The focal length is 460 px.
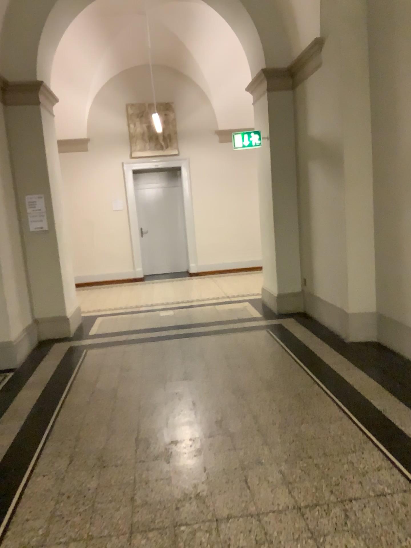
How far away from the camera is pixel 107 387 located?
3834mm

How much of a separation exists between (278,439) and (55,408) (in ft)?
5.69

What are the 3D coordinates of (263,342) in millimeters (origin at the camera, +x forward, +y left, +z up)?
(4711, -603, -765)

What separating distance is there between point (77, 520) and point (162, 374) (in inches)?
72.7

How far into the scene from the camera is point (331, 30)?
4.41 m

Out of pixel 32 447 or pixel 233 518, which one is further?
pixel 32 447

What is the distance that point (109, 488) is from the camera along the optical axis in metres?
2.46

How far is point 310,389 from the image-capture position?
3486 millimetres

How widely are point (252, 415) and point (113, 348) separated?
83.7 inches

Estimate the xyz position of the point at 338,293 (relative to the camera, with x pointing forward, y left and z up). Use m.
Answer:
(4.73, -1.38, -0.26)

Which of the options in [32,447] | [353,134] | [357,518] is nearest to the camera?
[357,518]

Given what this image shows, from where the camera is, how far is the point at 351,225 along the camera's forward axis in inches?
176

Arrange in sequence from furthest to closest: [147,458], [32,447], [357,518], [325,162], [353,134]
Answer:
[325,162] → [353,134] → [32,447] → [147,458] → [357,518]

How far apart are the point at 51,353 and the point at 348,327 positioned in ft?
10.1

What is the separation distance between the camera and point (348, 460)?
8.35 feet

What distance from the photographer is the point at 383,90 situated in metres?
3.96

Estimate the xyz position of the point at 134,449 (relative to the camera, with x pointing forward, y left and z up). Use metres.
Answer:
(2.83, 0.43, -1.12)

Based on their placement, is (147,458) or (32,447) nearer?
(147,458)

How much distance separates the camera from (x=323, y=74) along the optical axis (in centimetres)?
464

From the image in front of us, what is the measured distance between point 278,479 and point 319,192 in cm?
325

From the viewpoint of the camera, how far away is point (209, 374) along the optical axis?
13.0ft

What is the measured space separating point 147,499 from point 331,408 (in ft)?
4.69

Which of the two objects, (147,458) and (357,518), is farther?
(147,458)
